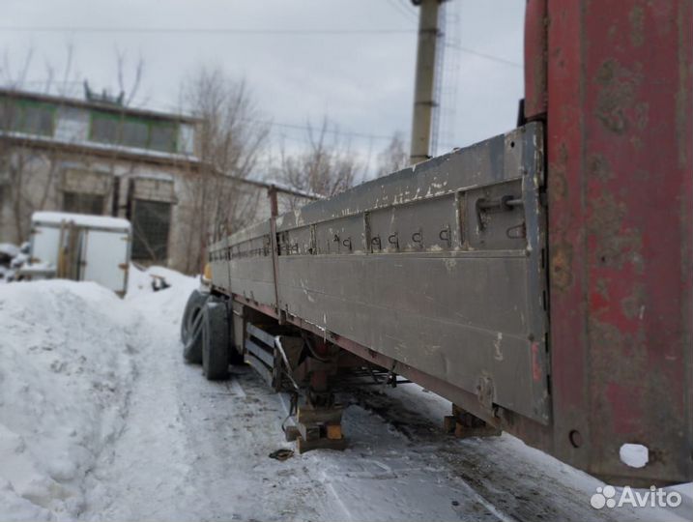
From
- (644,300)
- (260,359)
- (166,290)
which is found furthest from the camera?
(166,290)

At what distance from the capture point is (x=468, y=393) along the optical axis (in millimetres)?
1951

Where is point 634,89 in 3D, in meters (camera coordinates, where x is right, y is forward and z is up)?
(0.87, 1.44, 0.52)

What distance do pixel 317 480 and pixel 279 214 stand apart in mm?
2332

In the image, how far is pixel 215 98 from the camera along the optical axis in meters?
24.9

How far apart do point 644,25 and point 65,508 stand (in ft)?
13.2

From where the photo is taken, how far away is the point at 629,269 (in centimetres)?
142

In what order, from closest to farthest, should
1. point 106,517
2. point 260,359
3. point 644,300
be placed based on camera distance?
point 644,300
point 106,517
point 260,359

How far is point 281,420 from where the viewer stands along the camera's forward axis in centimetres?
537

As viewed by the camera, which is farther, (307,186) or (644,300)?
(307,186)

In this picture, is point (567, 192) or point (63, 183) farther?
point (63, 183)

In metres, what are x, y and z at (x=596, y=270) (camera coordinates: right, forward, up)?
(0.75, 1.43, -0.03)

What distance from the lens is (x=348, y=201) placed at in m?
2.88

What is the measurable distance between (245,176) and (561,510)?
70.0 ft

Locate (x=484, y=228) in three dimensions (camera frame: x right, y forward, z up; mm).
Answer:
(511, 1761, 120)

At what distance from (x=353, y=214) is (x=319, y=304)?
0.84 m

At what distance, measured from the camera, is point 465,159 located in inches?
72.2

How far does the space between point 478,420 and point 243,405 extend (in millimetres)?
2914

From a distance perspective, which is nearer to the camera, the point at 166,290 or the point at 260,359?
the point at 260,359

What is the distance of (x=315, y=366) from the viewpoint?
14.9 ft

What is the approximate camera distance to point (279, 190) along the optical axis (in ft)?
17.9

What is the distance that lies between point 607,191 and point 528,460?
357cm

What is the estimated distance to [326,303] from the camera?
3.24 metres
